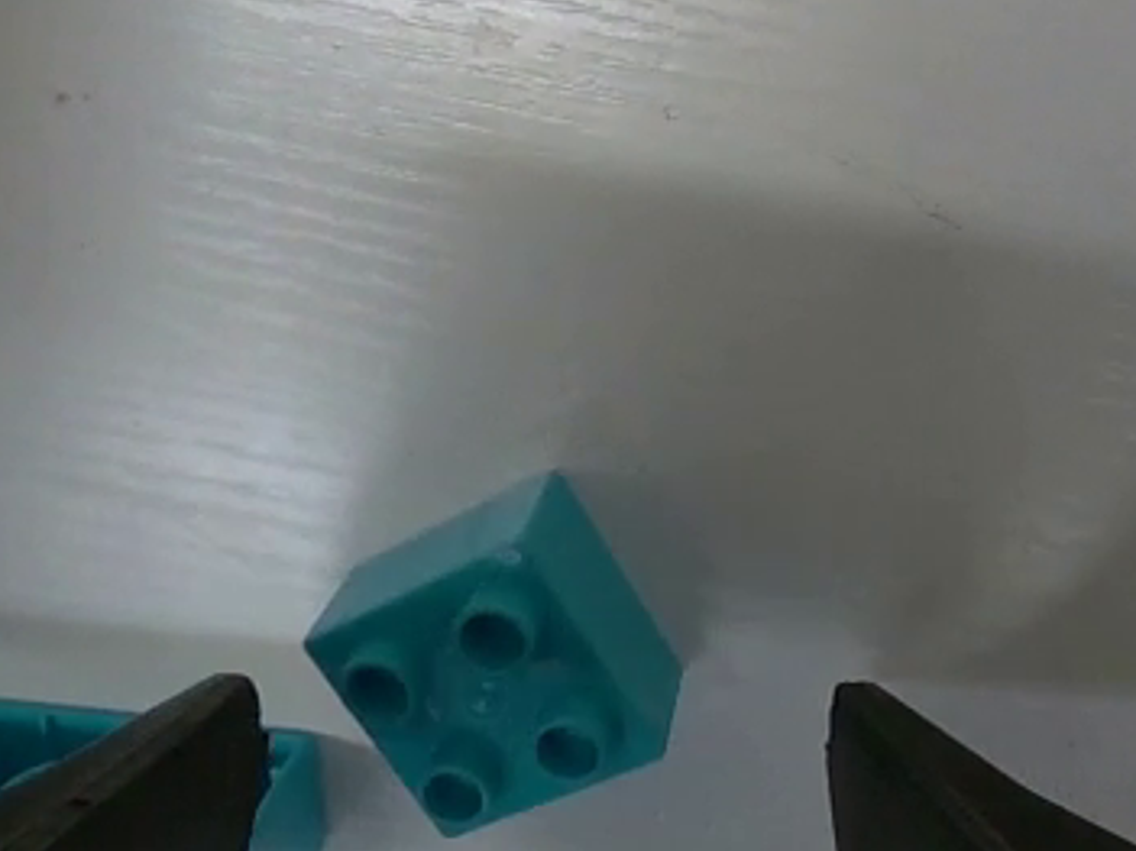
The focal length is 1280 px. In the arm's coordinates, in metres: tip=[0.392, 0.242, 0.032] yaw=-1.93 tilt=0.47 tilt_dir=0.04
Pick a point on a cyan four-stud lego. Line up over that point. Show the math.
Cyan four-stud lego: pixel (500, 655)
Where the gripper would land: (538, 707)
Gap right in the image ≈ -0.004 m
Gap up in the image ≈ 0.009 m
Image right, in the arm's axes = (cos(yaw), sin(yaw)) = (cos(-1.93), sin(-1.93)) = (-0.352, -0.936)
Image up, in the arm's axes = (-sin(yaw), cos(yaw)) = (0.936, -0.352)
Move = gap right × image right + gap up × image up = -0.004 × (-0.352, -0.936) + 0.009 × (0.936, -0.352) = (0.010, 0.001) m
New position = tip + move = (0.392, 0.242) + (0.010, 0.001) = (0.402, 0.243) m
Length of the move = √(0.010² + 0.001²) = 0.010 m
Lined up before the move (within 0.02 m)? 0.010 < 0.02, so yes
